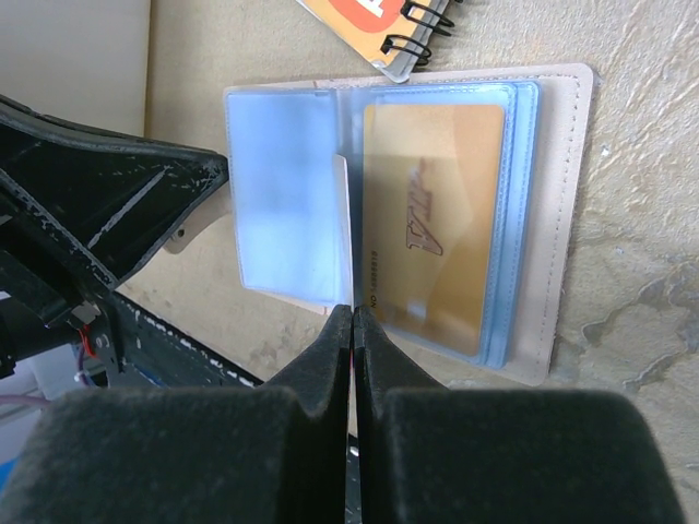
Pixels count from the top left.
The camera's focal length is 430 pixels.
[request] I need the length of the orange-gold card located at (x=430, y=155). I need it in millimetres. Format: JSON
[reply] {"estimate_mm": 85}
